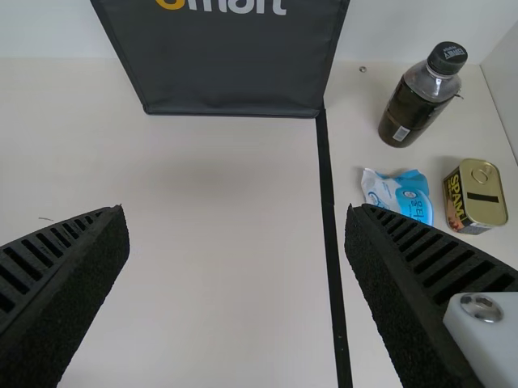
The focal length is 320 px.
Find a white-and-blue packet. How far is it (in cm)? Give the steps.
Position in the image: (399, 195)
Opposite edges: (362, 176), (430, 200)
Size in pixels = √((430 - 362)² + (200 - 176)²) = 72 px
True size ≈ 9.6 cm
Depth = focal length · true size / size in pixels = 320 · 9.6 / 72 = 42.7 cm
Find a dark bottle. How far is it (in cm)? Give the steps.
Position in the image: (416, 102)
Opposite edges: (380, 137), (465, 49)
Size in pixels = √((465 - 380)² + (137 - 49)²) = 122 px
True size ≈ 16.8 cm
Depth = focal length · true size / size in pixels = 320 · 16.8 / 122 = 44.1 cm
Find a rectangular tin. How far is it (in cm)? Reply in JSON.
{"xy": [476, 196], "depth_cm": 42.8}
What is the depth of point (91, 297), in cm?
8.7
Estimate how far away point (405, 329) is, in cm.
7.1
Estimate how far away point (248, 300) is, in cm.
41.2
